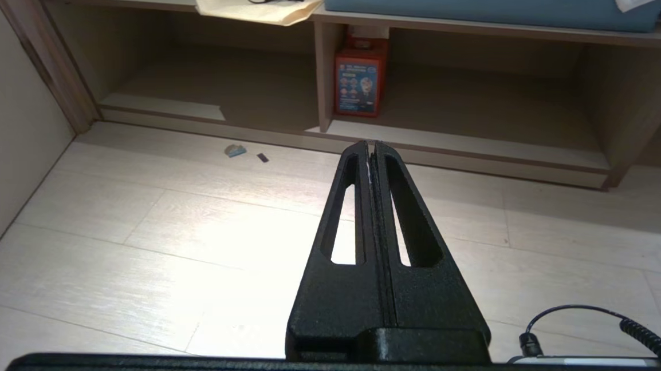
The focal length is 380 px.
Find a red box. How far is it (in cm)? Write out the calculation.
Location: (359, 61)
Edges: (357, 115), (362, 39)
Size in pixels = sqrt((362 - 357)**2 + (115 - 39)**2) = 76 px
Physical size ~ 22.5 cm
Distance from the camera = focal length * physical size / size in pixels = 380 * 22.5 / 76 = 112.5 cm
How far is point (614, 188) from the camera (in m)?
1.040
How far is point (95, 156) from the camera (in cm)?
115.7
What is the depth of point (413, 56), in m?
1.399
